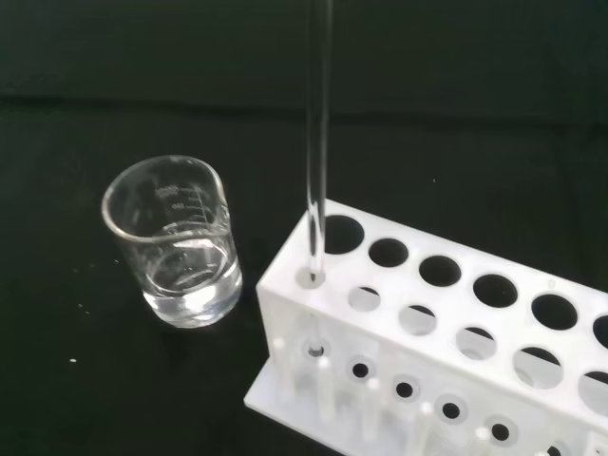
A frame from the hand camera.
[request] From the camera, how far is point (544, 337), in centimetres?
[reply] 27.1 centimetres.
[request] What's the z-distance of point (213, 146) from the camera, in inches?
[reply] Its depth is about 19.6 inches.
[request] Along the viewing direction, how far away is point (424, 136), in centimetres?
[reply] Close to 49.3 centimetres.
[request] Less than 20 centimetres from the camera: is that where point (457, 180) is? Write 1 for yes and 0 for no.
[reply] 0
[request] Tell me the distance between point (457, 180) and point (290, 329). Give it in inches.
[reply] I get 8.1 inches.
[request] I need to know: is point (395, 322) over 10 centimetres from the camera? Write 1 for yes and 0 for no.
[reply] 1
